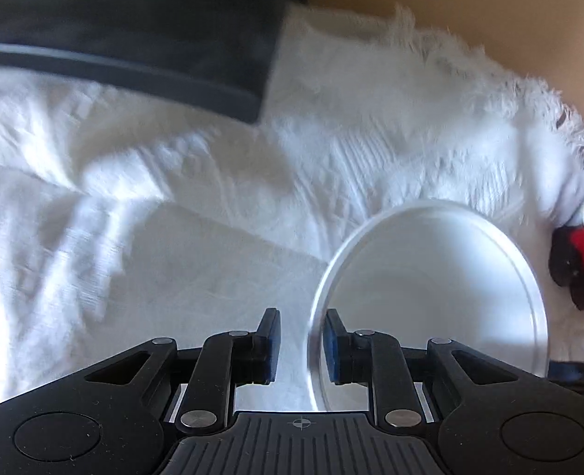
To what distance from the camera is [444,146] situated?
22.4 cm

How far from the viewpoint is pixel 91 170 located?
0.157 meters

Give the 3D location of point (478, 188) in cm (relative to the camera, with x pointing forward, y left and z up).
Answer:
(22.8, -13.8, 3.6)

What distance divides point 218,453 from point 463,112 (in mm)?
244

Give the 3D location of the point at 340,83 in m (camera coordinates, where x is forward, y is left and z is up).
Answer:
(0.192, -0.028, 0.092)

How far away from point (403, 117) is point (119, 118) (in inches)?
6.94

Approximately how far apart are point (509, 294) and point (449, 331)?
0.042m

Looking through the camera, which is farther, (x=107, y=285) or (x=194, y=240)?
(x=194, y=240)

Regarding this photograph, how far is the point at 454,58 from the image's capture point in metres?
0.192

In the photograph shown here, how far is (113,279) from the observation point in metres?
0.146

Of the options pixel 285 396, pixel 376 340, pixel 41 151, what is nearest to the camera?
pixel 376 340

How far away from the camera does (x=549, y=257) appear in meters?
0.276

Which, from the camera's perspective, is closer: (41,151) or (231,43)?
(231,43)

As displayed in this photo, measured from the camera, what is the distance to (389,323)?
173 mm

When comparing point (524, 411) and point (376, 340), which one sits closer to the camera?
point (524, 411)

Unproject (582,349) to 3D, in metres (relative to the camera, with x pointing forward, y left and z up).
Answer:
(0.248, -0.298, -0.117)

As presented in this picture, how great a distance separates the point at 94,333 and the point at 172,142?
10.3 centimetres

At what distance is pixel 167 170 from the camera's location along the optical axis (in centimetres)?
16.3

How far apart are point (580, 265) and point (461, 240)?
20.6 cm

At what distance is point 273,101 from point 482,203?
0.167 meters

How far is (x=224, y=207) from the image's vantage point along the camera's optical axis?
0.591 feet

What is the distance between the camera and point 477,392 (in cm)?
6.1

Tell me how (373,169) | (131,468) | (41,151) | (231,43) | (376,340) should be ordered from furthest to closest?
(373,169), (41,151), (231,43), (376,340), (131,468)
